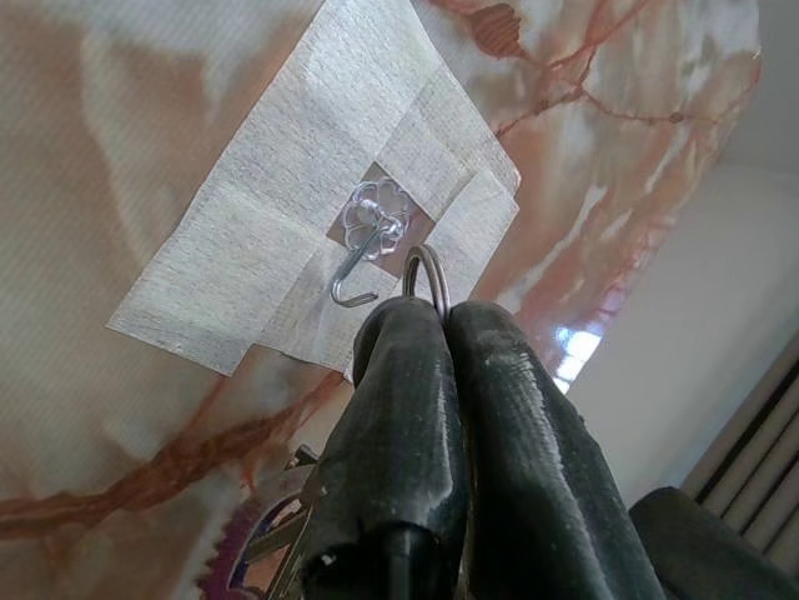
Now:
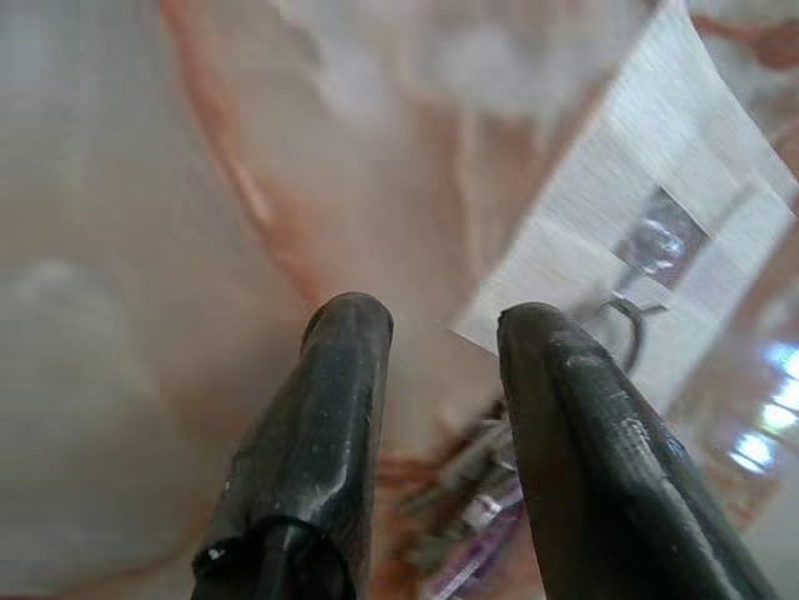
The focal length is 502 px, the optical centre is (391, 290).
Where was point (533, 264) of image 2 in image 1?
[218, 243]
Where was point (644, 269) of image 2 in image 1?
[364, 254]
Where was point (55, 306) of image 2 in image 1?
out of view
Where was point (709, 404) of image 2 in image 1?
hidden
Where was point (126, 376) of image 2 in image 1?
out of view
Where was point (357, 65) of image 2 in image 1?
out of view
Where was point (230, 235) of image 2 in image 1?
out of view
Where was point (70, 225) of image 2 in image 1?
out of view
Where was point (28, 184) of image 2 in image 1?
out of view
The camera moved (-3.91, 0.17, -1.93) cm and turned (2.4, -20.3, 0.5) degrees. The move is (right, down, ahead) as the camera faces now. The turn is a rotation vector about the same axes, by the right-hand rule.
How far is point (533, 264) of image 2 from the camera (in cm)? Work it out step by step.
Match in image 1: (218, 243)
Lens distortion: small
With the camera's turn undone = (218, 243) rotated by (-2.4, 20.3, -0.5) degrees = (402, 267)
Disparity in x = 402 − 533 = -131 px
Pixels from centre = 402 − 391 = 11 px
Depth = (focal length × move right − pixels from centre × move ahead) / disparity = (502 × (-3.91) − 11 × (-1.93)) / (-131) = (-1962.82 − (-21.23)) / (-131) = -1941.59 / (-131) = 14.8 cm
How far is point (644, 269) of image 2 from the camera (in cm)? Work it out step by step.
Match in image 1: (364, 254)
Lens distortion: small
With the camera's turn undone = (364, 254) rotated by (-2.4, 20.3, -0.5) degrees = (546, 274)
Disparity in x = 546 − 644 = -98 px
Pixels from centre = 546 − 391 = 155 px
Depth = (focal length × move right − pixels from centre × move ahead) / disparity = (502 × (-3.91) − 155 × (-1.93)) / (-98) = (-1962.82 − (-299.15)) / (-98) = -1663.67 / (-98) = 17.0 cm
